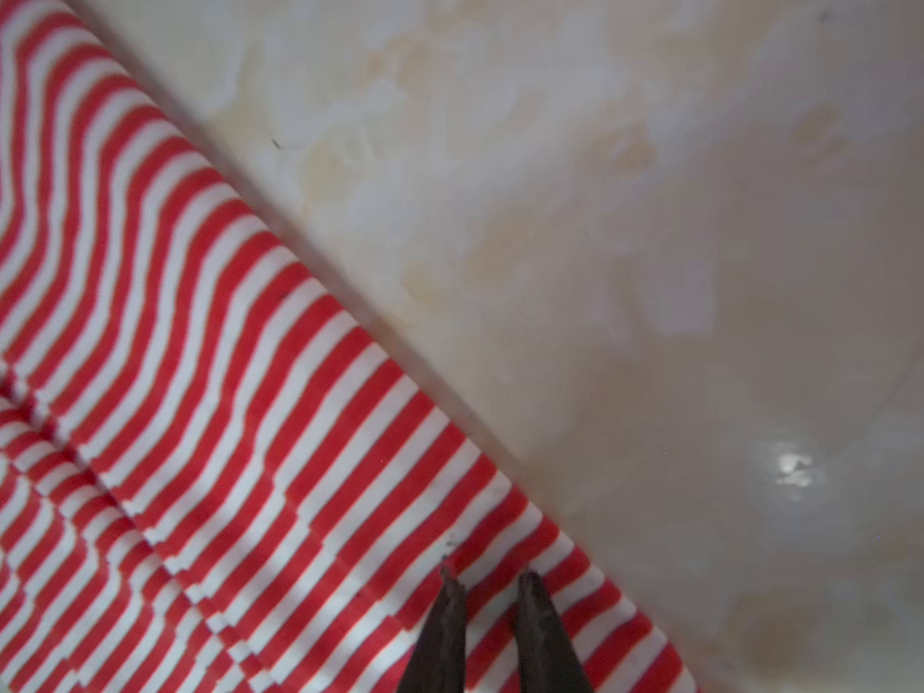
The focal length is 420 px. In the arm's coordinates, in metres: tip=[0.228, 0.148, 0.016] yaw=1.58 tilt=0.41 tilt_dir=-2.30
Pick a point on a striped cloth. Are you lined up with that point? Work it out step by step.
Striped cloth: pixel (195, 494)
Spot straight below the gripper: (486, 600)
Offset right in the image ≈ -0.079 m
Offset up in the image ≈ 0.014 m
Image right, in the arm's axes = (cos(yaw), sin(yaw)) = (cos(1.58), sin(1.58)) = (-0.009, 1.000)
Image up, in the arm's axes = (-sin(yaw), cos(yaw)) = (-1.000, -0.009)
Move = offset right × image right + offset up × image up = -0.079 × (-0.009, 1.000) + 0.014 × (-1.000, -0.009) = (-0.013, -0.079) m
Goal = tip + move = (0.228, 0.148) + (-0.013, -0.079) = (0.215, 0.069) m
Length of the move = √((-0.013)² + (-0.079)²) = 0.080 m
Lined up (within 0.02 m)? 0.080 ≥ 0.02, so no
